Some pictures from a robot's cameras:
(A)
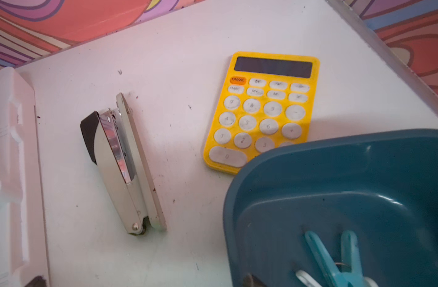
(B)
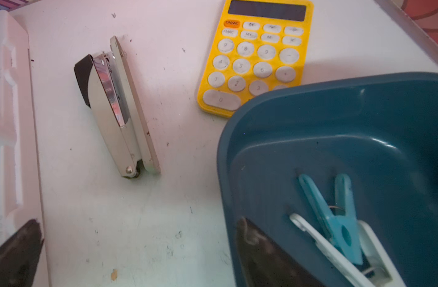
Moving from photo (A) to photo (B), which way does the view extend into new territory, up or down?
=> down
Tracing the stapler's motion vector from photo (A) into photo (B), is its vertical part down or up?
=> up
